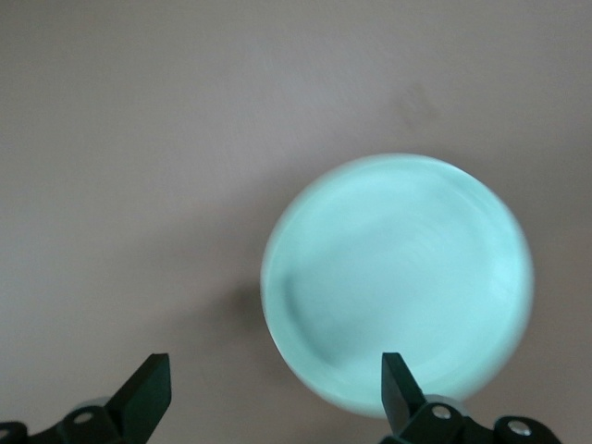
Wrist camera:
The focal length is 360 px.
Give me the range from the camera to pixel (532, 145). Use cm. Approximately 23.9cm
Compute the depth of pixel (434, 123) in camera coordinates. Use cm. Approximately 23.6cm
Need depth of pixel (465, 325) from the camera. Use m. Approximately 0.252m
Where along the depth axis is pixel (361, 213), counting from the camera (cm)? Approximately 24.0cm
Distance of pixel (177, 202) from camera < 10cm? No
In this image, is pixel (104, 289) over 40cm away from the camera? No
